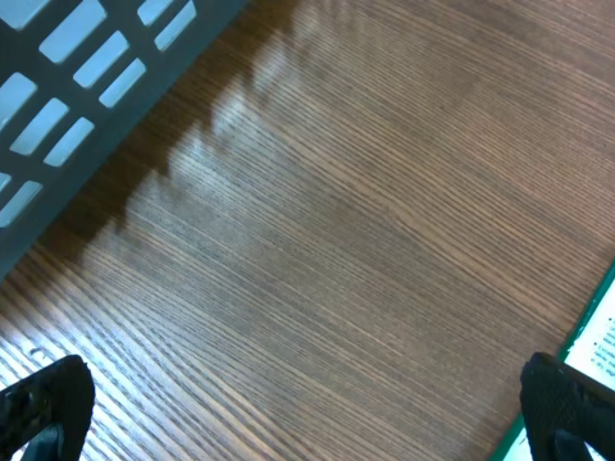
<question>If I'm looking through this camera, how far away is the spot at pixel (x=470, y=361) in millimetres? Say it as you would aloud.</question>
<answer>two hundred eighteen millimetres</answer>
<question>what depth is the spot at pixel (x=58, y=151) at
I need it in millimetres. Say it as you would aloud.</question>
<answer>one hundred ninety-eight millimetres</answer>
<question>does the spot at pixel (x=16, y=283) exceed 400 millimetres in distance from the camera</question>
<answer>nope</answer>
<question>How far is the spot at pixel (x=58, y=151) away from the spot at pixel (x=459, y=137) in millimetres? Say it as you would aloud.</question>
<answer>two hundred ten millimetres</answer>
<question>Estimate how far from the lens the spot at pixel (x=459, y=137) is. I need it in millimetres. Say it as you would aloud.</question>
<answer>two hundred thirty-six millimetres</answer>
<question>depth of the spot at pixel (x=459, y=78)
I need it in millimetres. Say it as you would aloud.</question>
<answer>two hundred forty-one millimetres</answer>
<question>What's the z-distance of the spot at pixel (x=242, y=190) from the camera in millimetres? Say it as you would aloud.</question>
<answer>two hundred thirty-seven millimetres</answer>
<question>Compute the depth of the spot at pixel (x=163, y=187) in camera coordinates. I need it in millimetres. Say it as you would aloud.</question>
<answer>two hundred thirty-nine millimetres</answer>
